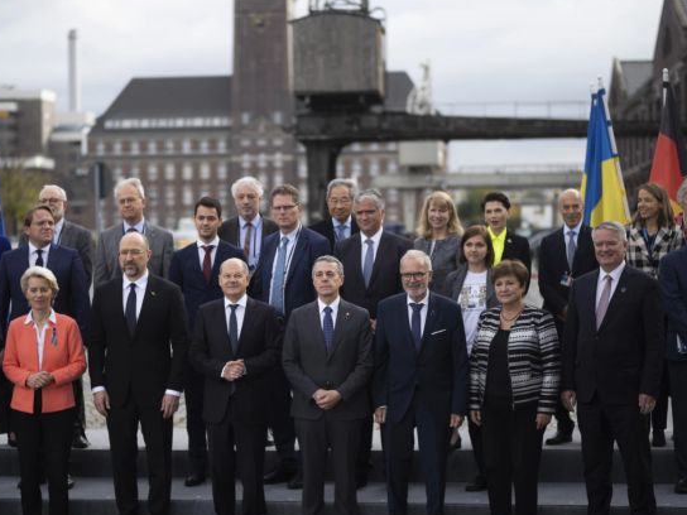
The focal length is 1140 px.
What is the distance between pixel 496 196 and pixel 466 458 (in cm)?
210

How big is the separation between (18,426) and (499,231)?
415cm

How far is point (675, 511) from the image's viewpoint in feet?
26.3

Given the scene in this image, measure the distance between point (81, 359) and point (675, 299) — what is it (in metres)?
4.26

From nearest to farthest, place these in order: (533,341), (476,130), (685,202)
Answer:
(533,341) < (685,202) < (476,130)

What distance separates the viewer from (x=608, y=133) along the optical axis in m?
11.6

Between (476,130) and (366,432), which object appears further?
(476,130)

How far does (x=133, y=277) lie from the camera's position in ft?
26.5

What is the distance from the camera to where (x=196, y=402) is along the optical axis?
892cm

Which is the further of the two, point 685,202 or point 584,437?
point 685,202

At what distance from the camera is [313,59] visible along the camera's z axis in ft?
159

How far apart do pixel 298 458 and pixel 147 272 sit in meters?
2.07

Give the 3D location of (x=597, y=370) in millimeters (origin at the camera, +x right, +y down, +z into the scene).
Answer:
(1681, 748, 7649)

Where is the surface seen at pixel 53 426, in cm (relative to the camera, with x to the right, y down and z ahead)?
(-208, 121, 811)

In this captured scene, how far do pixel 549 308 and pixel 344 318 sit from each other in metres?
2.37

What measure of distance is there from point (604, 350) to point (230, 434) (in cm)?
263

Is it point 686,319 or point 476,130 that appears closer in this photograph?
point 686,319

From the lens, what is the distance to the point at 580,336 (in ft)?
25.4

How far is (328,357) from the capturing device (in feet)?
26.0

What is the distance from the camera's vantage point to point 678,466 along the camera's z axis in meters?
8.47

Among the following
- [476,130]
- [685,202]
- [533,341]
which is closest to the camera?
[533,341]

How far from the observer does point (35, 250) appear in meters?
8.95

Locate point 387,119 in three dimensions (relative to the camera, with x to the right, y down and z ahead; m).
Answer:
(1.90, -6.06, 50.24)
